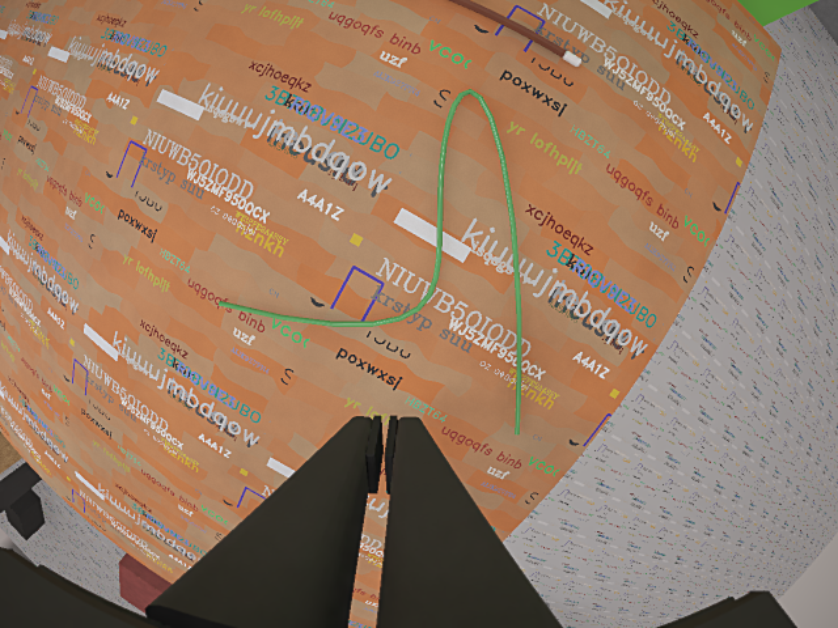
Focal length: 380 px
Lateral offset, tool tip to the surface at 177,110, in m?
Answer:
left 0.172 m
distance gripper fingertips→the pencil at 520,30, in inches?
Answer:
10.0 in
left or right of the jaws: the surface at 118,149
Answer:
left
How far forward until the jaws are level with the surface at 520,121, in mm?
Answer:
143 mm
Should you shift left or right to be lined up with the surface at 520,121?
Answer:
right
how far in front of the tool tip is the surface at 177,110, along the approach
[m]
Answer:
0.150 m
